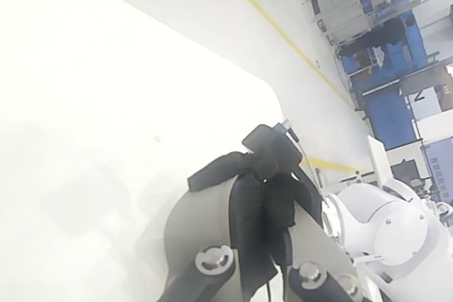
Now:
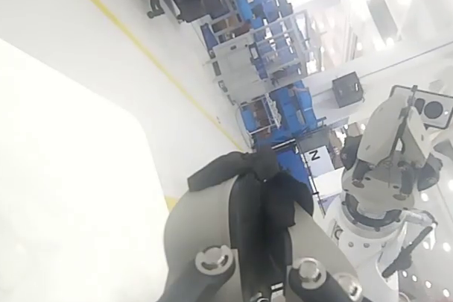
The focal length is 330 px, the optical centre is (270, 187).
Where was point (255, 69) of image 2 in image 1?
[358, 2]
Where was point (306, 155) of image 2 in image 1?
[410, 97]
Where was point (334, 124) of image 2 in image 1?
[448, 59]
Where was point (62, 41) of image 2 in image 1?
[182, 0]
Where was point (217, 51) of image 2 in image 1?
out of view
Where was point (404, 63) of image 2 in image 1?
out of view
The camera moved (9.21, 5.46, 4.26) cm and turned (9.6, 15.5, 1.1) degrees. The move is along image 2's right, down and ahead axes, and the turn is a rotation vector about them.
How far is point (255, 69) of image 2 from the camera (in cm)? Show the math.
In image 1: (358, 2)
Lens distortion: small
With the camera's turn undone = (358, 2) rotated by (-9.6, -15.5, -1.1) degrees = (261, 73)
Shift in x = 261 - 255 = 6 px, too small to triangulate
Estimated depth: about 618.3 cm
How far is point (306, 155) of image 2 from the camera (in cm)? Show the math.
In image 1: (410, 97)
Lens distortion: small
With the camera's turn undone = (410, 97) rotated by (-9.6, -15.5, -1.1) degrees = (310, 157)
Shift in x = 310 - 306 = 4 px, too small to triangulate
Estimated depth: about 762.0 cm
